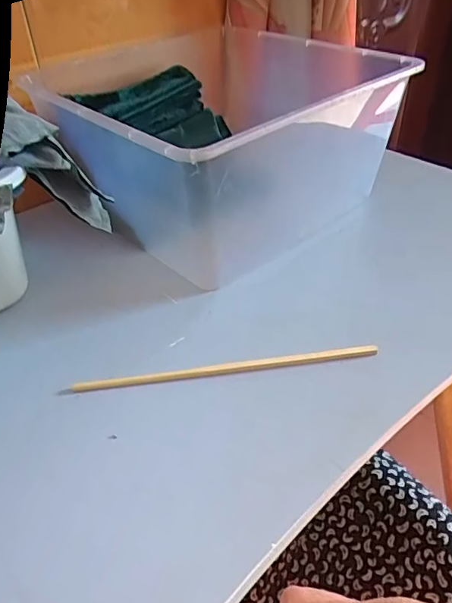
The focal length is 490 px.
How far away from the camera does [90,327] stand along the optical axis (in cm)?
41.4

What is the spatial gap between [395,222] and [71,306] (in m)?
0.386

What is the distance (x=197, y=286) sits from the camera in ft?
1.474

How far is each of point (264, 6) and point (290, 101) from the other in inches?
4.74

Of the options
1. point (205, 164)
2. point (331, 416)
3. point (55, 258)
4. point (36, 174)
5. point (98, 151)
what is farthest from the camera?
point (331, 416)

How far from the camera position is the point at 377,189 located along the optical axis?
56.5 cm

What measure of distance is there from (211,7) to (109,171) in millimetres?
318

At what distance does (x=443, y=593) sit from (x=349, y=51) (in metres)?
0.536

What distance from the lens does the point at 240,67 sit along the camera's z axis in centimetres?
67.2

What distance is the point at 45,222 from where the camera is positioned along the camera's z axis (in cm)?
52.3

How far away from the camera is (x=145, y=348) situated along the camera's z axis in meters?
0.389

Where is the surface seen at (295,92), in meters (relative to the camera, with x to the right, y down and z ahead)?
(0.093, -0.281, 0.659)

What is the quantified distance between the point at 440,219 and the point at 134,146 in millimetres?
397

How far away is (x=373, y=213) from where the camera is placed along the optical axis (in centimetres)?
57.0

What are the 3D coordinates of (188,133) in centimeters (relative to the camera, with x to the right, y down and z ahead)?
(-4.3, -19.3, 56.5)

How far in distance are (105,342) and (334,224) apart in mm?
277

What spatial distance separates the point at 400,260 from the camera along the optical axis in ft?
1.988

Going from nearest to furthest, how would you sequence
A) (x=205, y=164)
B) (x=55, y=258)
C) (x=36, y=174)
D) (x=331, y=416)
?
(x=205, y=164) → (x=36, y=174) → (x=55, y=258) → (x=331, y=416)

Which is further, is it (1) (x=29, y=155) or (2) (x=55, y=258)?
(2) (x=55, y=258)

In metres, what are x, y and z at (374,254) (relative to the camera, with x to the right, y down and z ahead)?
(0.179, -0.057, 0.593)

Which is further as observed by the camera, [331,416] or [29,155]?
[331,416]

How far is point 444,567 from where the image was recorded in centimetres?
43.1

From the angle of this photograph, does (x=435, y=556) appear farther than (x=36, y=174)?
Yes
